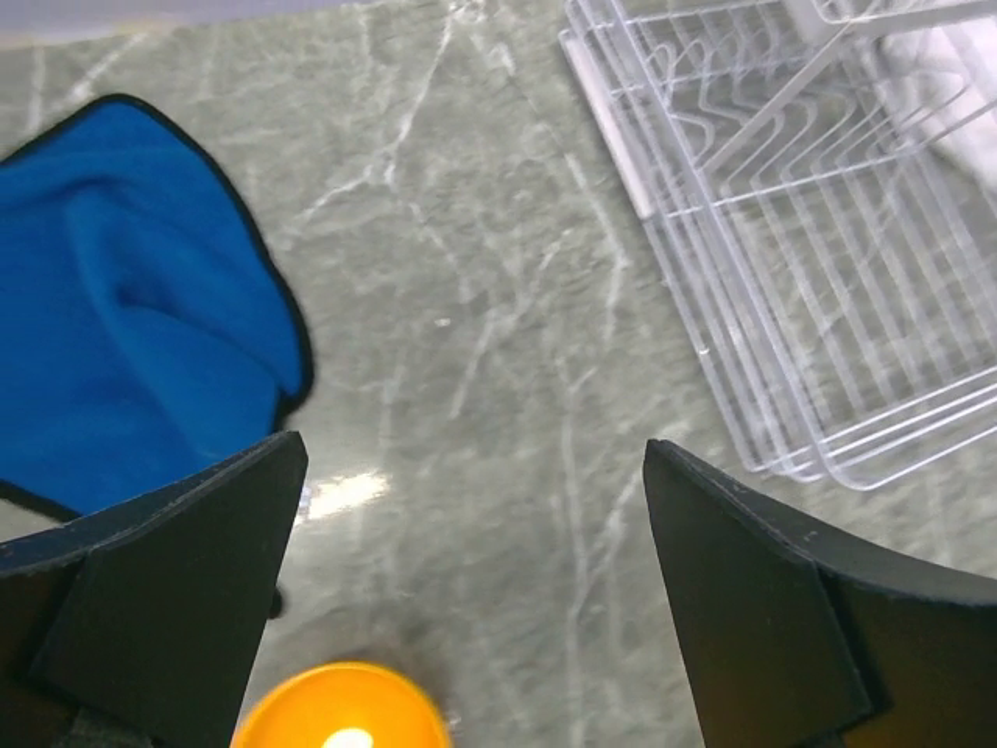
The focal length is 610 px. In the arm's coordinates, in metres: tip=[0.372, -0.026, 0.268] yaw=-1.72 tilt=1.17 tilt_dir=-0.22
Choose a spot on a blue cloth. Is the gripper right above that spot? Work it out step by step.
Blue cloth: pixel (142, 328)
Where the gripper would land: (427, 516)
Offset right in the image ≈ -0.171 m
Offset up in the image ≈ 0.100 m
Image right, in the arm's axes = (cos(yaw), sin(yaw)) = (cos(-1.72), sin(-1.72)) = (-0.149, -0.989)
Image up, in the arm's axes = (-sin(yaw), cos(yaw)) = (0.989, -0.149)
Move = offset right * image right + offset up * image up = -0.171 * (-0.149, -0.989) + 0.100 * (0.989, -0.149) = (0.124, 0.154) m
New position = tip + move = (0.372, -0.026) + (0.124, 0.154) = (0.496, 0.128) m
Distance to move = sqrt(0.124^2 + 0.154^2) = 0.198 m
Lined up (within 0.02 m)? 0.198 >= 0.02, so no
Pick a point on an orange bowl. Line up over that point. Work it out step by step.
Orange bowl: pixel (341, 714)
Where the gripper would land: (427, 516)
Offset right in the image ≈ -0.044 m
Offset up in the image ≈ -0.110 m
Image right, in the arm's axes = (cos(yaw), sin(yaw)) = (cos(-1.72), sin(-1.72)) = (-0.149, -0.989)
Image up, in the arm's axes = (-sin(yaw), cos(yaw)) = (0.989, -0.149)
Move = offset right * image right + offset up * image up = -0.044 * (-0.149, -0.989) + (-0.110) * (0.989, -0.149) = (-0.102, 0.060) m
New position = tip + move = (0.372, -0.026) + (-0.102, 0.060) = (0.270, 0.034) m
Distance to move = sqrt((-0.102)^2 + 0.060^2) = 0.118 m
Lined up before moving (within 0.02 m)? 0.118 >= 0.02, so no
